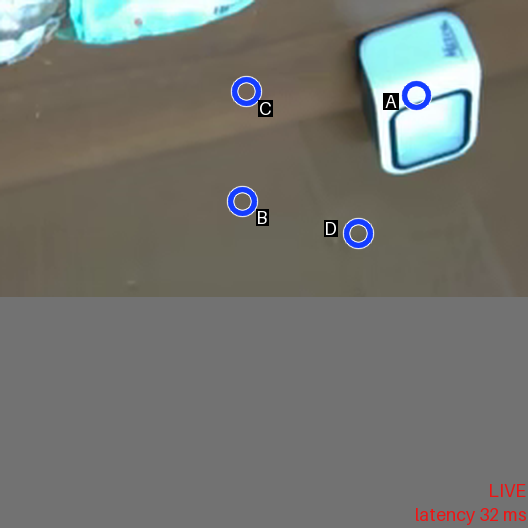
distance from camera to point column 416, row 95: 524 mm.
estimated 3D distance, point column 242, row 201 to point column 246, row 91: 116 mm.
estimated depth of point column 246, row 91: 566 mm.
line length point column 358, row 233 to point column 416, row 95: 166 mm.
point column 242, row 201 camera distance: 625 mm.
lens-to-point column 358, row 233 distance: 630 mm.
